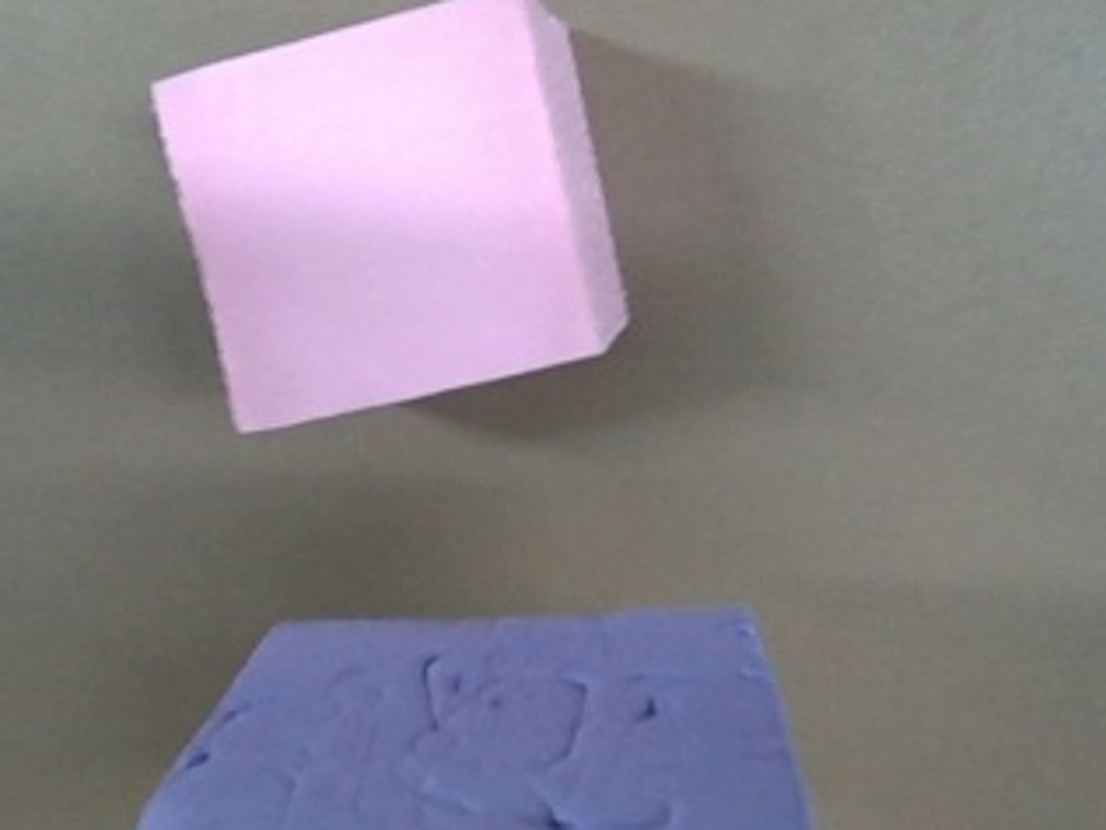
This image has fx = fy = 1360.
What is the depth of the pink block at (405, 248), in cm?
21.2
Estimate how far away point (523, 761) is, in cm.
12.7
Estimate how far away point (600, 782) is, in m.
0.12
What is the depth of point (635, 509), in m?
0.28
